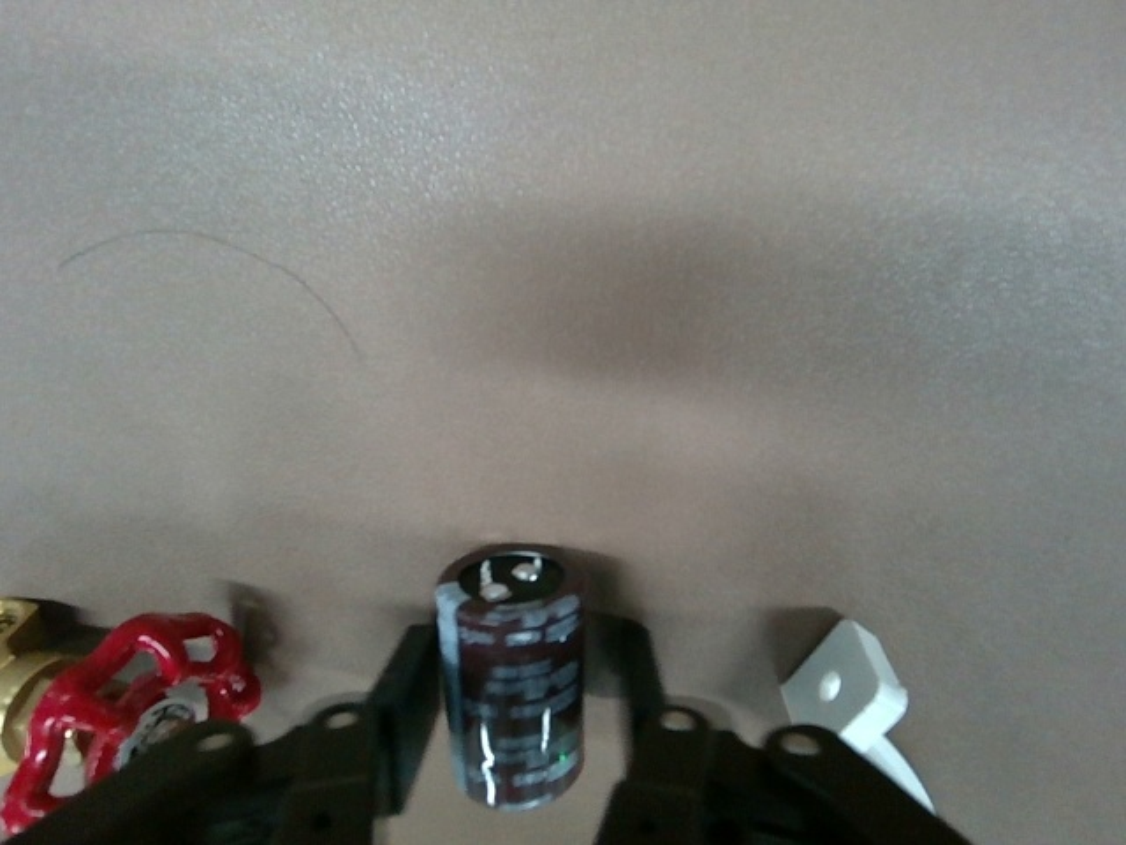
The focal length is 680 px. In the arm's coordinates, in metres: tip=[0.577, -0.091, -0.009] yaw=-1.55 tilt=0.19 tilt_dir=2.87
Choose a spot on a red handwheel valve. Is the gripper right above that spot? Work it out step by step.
Red handwheel valve: at (132, 698)
Spot straight below the gripper: (525, 688)
Gap right in the picture ≈ -0.071 m
Gap up in the picture ≈ 0.021 m
Picture right, in the arm's axes = (cos(yaw), sin(yaw)) = (cos(-1.55), sin(-1.55)) = (0.021, -1.000)
Picture up, in the arm's axes = (-sin(yaw), cos(yaw)) = (1.000, 0.021)
Move = gap right · picture right + gap up · picture up = -0.071 · (0.021, -1.000) + 0.021 · (1.000, 0.021) = (0.020, 0.071) m
New position = tip + move = (0.577, -0.091) + (0.020, 0.071) = (0.597, -0.020) m
Length of the move = √(0.020² + 0.071²) = 0.074 m
Lined up (within 0.02 m)? 0.074 ≥ 0.02, so no
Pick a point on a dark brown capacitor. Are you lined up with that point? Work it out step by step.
Dark brown capacitor: at (511, 678)
Spot straight below the gripper: (525, 688)
Gap right in the picture ≈ 0.002 m
Gap up in the picture ≈ 0.025 m
Picture right, in the arm's axes = (cos(yaw), sin(yaw)) = (cos(-1.55), sin(-1.55)) = (0.021, -1.000)
Picture up, in the arm's axes = (-sin(yaw), cos(yaw)) = (1.000, 0.021)
Move = gap right · picture right + gap up · picture up = 0.002 · (0.021, -1.000) + 0.025 · (1.000, 0.021) = (0.025, -0.001) m
New position = tip + move = (0.577, -0.091) + (0.025, -0.001) = (0.602, -0.092) m
Length of the move = √(0.025² + (-0.001)²) = 0.025 m
Lined up (within 0.02 m)? 0.025 ≥ 0.02, so no
